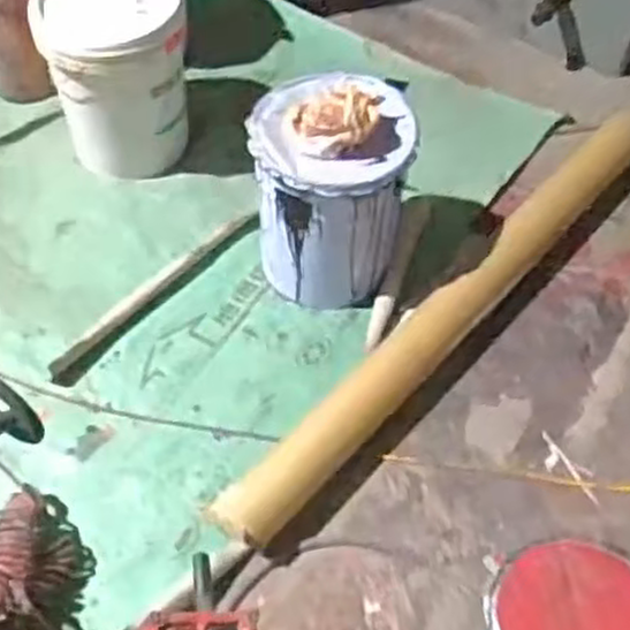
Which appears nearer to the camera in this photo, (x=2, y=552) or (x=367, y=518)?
(x=2, y=552)

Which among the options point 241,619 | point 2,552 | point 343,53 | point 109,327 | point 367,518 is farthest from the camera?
point 343,53

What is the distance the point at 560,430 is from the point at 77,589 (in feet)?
2.991

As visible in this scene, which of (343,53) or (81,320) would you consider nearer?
(81,320)

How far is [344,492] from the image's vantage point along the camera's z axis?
1536 mm

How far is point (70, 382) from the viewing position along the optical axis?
1.651 meters

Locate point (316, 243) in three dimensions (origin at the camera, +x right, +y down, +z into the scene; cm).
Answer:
(0.1, -13.3, 163.9)

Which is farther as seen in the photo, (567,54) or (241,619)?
(567,54)

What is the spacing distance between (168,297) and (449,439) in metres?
0.631

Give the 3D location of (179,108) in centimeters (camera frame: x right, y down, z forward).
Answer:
(-30.6, -46.2, 196.2)

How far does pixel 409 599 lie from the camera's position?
4.761ft

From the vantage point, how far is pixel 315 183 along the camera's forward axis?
5.224ft

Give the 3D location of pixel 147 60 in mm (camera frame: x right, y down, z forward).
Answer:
(-349, -530, 1824)

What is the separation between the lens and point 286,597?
145.5 centimetres

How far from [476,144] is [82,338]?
0.985 metres

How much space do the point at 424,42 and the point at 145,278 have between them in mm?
1097

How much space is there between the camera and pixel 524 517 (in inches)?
60.95

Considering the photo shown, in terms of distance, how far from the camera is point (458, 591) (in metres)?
1.459

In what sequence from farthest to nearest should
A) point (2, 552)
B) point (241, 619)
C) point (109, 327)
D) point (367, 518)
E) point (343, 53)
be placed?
point (343, 53), point (109, 327), point (367, 518), point (2, 552), point (241, 619)

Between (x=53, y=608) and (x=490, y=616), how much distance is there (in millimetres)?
718

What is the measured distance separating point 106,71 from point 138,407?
2.352 ft

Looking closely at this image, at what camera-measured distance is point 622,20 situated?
81.37 inches

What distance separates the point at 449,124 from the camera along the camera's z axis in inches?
80.95
